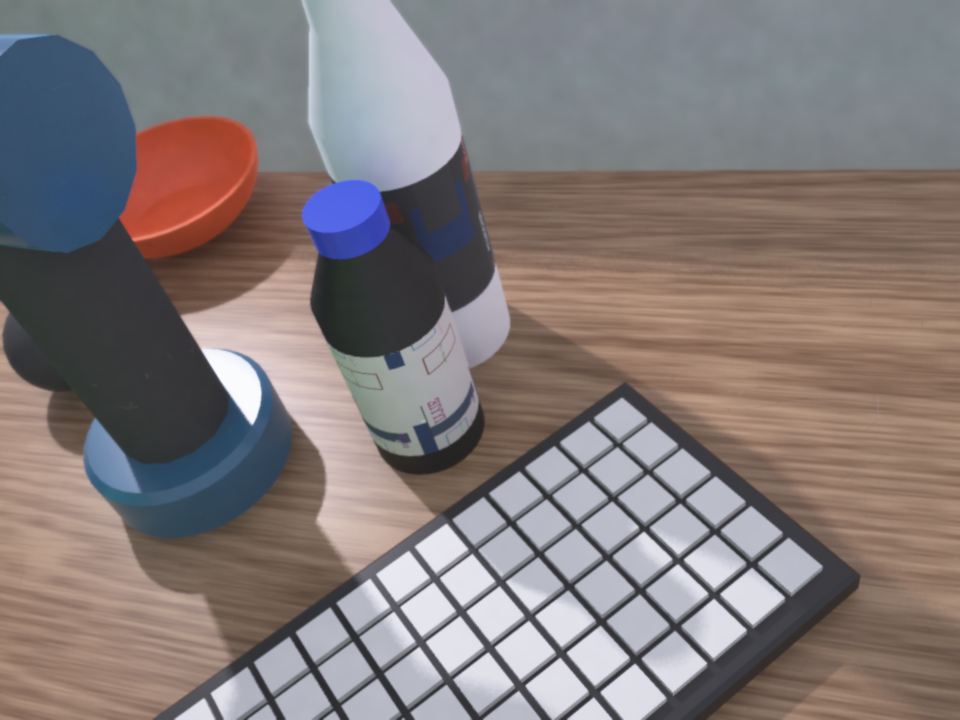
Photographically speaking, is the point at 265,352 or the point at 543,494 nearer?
the point at 543,494

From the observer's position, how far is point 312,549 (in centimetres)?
41.7

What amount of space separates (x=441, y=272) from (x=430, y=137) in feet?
0.219

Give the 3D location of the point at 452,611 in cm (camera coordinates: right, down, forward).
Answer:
(-1.1, 9.7, 36.4)

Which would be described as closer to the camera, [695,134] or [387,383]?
[387,383]

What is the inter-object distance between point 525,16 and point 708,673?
0.463 meters

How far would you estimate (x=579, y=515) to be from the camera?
381mm

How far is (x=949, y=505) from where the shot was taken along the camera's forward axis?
1.211 ft

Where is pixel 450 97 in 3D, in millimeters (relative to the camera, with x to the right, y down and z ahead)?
(-12, -107, 386)

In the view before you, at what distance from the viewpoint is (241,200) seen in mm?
561

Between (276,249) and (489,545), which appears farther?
(276,249)

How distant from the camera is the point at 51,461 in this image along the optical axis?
48.6 centimetres

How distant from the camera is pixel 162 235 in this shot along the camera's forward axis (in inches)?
21.10

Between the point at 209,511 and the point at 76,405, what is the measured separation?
5.44 inches

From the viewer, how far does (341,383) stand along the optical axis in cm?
48.1

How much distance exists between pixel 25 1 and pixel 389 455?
1.800 feet

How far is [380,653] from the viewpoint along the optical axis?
0.358m

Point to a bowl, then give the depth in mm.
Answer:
(189,183), 623 mm
